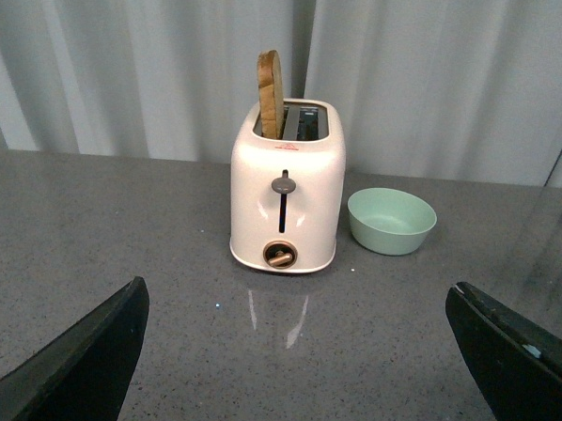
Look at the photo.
The fingertips would draw even with the bread slice at 271,94 after a forward move of 35 centimetres.
Measured from the fingertips, the toaster at 288,194 is 29 centimetres away.
